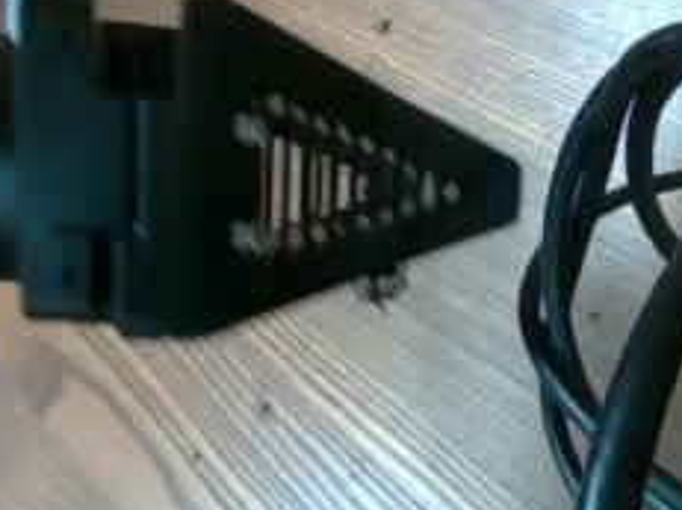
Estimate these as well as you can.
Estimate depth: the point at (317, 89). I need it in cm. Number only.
19.9
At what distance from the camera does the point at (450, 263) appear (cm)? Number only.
41.1
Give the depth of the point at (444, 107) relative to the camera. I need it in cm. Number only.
42.7
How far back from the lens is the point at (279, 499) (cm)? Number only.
46.2
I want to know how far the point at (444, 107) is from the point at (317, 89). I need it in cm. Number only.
23.6
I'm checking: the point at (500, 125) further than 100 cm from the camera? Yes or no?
no
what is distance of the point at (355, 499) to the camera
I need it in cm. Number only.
42.9
